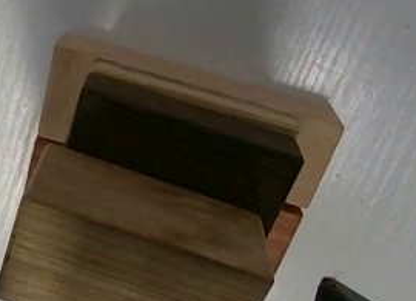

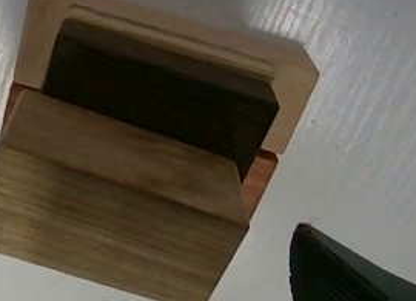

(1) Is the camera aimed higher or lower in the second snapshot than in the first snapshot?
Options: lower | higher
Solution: lower
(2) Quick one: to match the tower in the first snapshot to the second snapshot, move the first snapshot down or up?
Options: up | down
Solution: up
